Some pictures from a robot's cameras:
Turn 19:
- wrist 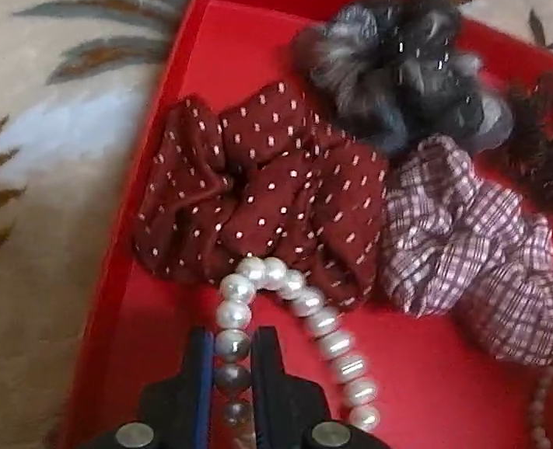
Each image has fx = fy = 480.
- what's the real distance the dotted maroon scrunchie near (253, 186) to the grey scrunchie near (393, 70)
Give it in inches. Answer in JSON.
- {"value_in": 3.1}
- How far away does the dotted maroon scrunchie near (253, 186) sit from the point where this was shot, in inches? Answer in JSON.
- {"value_in": 6.0}
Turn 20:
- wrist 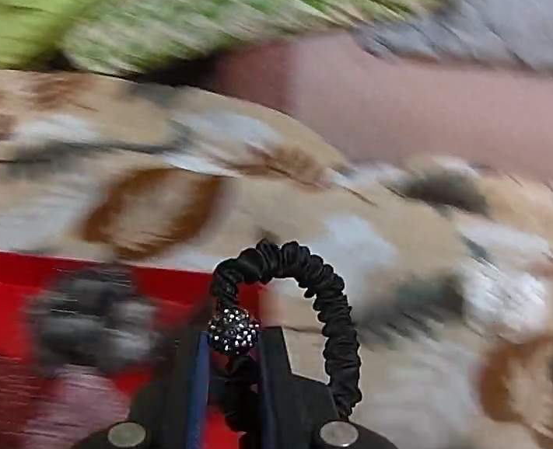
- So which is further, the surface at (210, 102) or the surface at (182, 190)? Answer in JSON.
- {"value": "surface at (210, 102)"}
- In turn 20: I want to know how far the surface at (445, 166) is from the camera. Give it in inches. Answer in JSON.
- {"value_in": 22.5}
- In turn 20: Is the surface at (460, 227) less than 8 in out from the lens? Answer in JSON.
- {"value": false}
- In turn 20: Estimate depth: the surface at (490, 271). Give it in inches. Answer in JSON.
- {"value_in": 15.8}
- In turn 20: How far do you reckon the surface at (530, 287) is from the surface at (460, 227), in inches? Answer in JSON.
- {"value_in": 5.2}
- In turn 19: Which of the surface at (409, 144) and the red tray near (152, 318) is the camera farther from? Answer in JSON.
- {"value": "surface at (409, 144)"}
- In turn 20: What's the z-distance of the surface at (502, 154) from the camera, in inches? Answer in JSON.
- {"value_in": 23.1}
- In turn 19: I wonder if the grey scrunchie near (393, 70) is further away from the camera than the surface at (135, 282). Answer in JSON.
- {"value": true}
